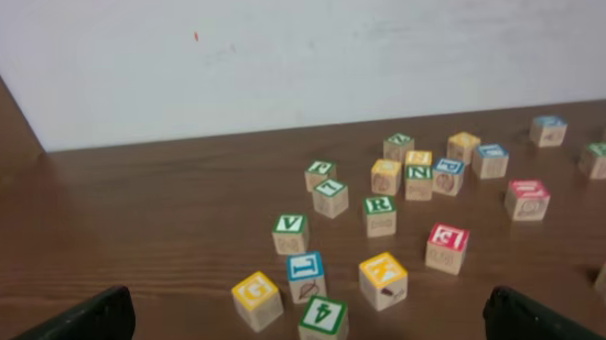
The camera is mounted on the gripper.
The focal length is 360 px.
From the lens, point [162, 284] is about 0.352 m away.
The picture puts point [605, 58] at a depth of 0.543 m.
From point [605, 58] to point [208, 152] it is 0.634 m.
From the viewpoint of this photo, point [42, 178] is 0.583 m away.
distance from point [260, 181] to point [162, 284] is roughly 0.189 m
